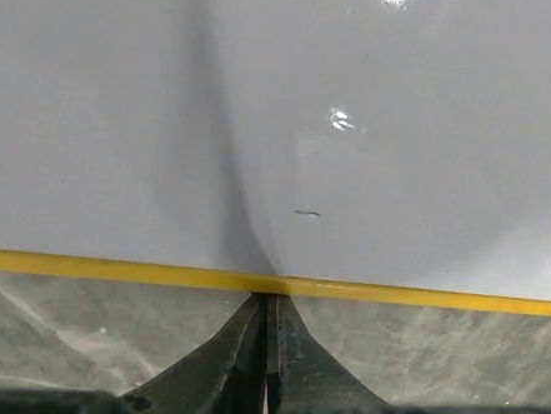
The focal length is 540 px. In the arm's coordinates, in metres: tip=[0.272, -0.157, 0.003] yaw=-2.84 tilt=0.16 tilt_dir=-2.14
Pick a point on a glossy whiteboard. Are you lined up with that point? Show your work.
Glossy whiteboard: pixel (500, 115)
Going straight down, the gripper lands at: (265, 300)
Gap right in the picture ≈ 0.049 m
Gap up in the picture ≈ 0.058 m
Picture right, in the arm's axes = (cos(yaw), sin(yaw)) = (cos(-2.84), sin(-2.84)) = (-0.955, -0.297)
Picture up, in the arm's axes = (-sin(yaw), cos(yaw)) = (0.297, -0.955)
Move = gap right · picture right + gap up · picture up = 0.049 · (-0.955, -0.297) + 0.058 · (0.297, -0.955) = (-0.030, -0.070) m
New position = tip + move = (0.272, -0.157) + (-0.030, -0.070) = (0.242, -0.227) m
Distance to move = √((-0.030)² + (-0.070)²) = 0.076 m
Lined up (within 0.02 m)? 0.076 ≥ 0.02, so no
